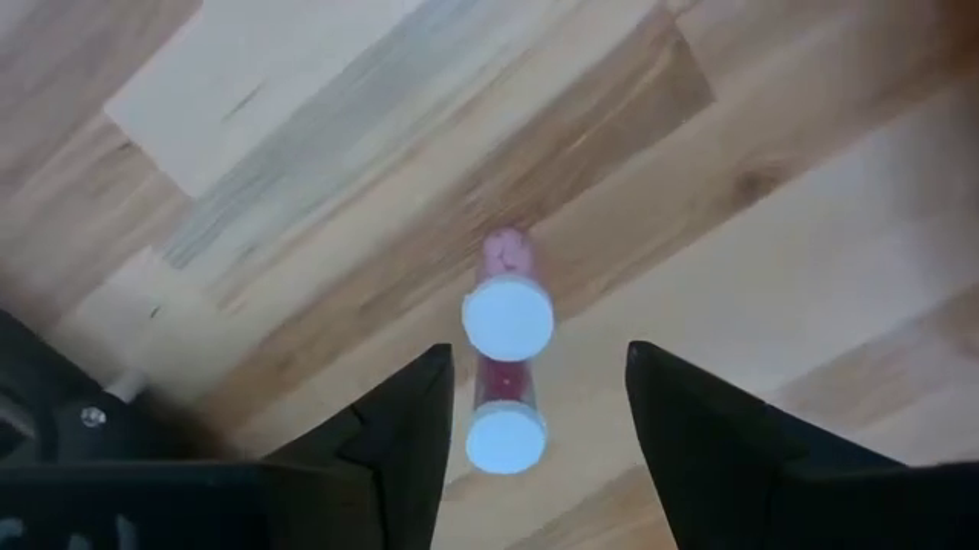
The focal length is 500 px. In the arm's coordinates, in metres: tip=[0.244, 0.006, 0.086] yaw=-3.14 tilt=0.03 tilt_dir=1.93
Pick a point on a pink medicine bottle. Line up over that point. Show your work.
Pink medicine bottle: pixel (508, 310)
Spot straight below the gripper: (531, 315)
Error right in the picture: about -0.006 m
Error up in the picture: about 0.001 m
Picture right, in the arm's axes = (cos(yaw), sin(yaw)) = (cos(-3.14), sin(-3.14)) = (-1.000, -0.002)
Picture up, in the arm's axes = (-sin(yaw), cos(yaw)) = (0.002, -1.000)
Move = error right * picture right + error up * picture up = -0.006 * (-1.000, -0.002) + 0.001 * (0.002, -1.000) = (0.006, -0.001) m
Goal = tip + move = (0.244, 0.006) + (0.006, -0.001) = (0.250, 0.005) m
Length of the move = sqrt(0.006^2 + (-0.001)^2) = 0.006 m
Lined up before moving (within 0.02 m)? 0.006 < 0.02, so yes
